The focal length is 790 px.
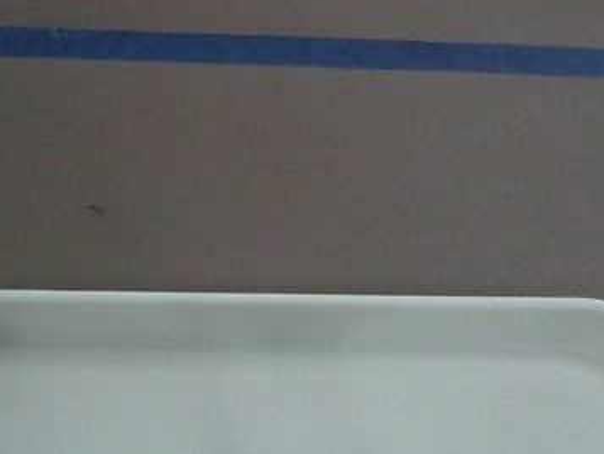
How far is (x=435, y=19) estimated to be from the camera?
243 mm

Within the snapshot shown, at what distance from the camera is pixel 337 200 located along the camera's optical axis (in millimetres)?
214

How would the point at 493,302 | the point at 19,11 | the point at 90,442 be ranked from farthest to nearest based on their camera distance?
the point at 19,11 → the point at 493,302 → the point at 90,442

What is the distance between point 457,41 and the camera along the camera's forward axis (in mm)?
241

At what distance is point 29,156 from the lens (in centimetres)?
20.7

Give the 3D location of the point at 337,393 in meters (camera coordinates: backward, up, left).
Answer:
(-0.192, -0.041, -0.009)

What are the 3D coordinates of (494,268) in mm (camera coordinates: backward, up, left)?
(-212, -11, -50)

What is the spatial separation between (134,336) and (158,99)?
0.225 ft

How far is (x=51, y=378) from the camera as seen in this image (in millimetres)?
182

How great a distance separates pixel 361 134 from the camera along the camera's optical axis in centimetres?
22.4

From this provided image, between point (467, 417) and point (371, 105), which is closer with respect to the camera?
point (467, 417)

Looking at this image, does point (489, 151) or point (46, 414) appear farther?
point (489, 151)

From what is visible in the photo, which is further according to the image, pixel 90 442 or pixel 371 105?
pixel 371 105

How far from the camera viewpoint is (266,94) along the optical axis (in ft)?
0.736

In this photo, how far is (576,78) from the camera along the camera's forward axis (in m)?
0.241

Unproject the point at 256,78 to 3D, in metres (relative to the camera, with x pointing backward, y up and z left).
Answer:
(-0.226, 0.042, 0.013)

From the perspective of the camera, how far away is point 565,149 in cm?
23.1

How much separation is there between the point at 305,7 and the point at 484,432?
0.130m

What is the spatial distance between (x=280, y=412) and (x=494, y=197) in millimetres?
85

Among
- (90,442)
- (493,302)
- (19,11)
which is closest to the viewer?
(90,442)

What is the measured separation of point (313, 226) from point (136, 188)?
48 millimetres

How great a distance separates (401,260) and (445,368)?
0.100 ft

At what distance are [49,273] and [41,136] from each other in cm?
4.0
